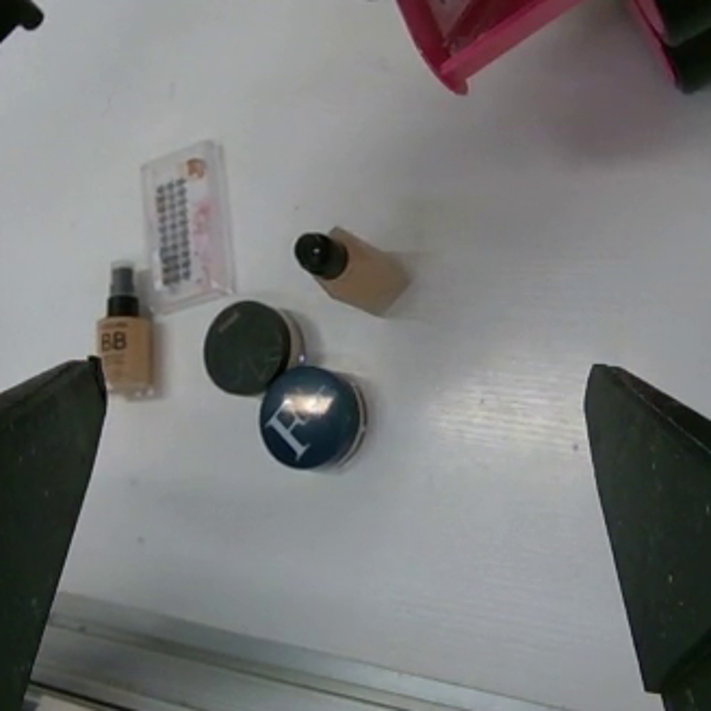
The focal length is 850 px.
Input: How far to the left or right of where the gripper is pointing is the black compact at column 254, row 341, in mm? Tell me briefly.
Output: Something like 71mm to the left.
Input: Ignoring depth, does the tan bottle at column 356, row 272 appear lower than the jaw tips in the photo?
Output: No.
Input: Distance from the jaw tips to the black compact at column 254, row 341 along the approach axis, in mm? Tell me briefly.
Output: 237mm forward.
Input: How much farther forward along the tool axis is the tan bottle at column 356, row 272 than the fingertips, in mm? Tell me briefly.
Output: About 233mm, forward only.
